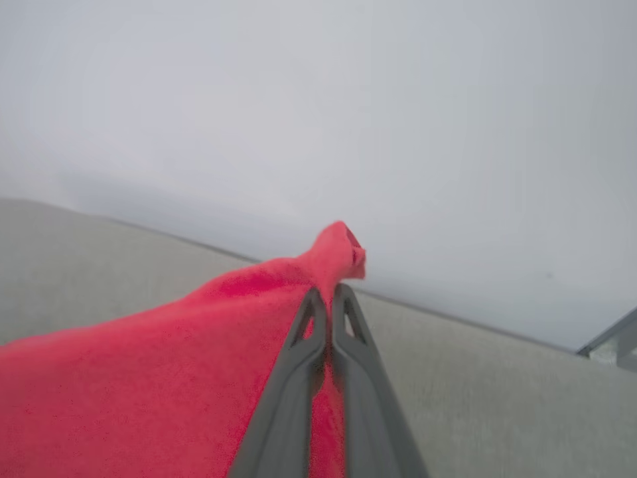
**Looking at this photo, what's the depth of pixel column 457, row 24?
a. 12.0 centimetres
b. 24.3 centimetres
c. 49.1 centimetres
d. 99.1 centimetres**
b

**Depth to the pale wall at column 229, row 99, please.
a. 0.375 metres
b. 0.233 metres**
a

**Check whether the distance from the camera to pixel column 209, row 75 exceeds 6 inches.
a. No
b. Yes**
b

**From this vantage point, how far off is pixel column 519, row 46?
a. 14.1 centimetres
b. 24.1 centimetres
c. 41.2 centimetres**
b

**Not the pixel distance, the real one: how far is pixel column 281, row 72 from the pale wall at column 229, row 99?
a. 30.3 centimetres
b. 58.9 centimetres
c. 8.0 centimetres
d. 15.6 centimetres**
c

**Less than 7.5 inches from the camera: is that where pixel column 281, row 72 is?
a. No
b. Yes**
a

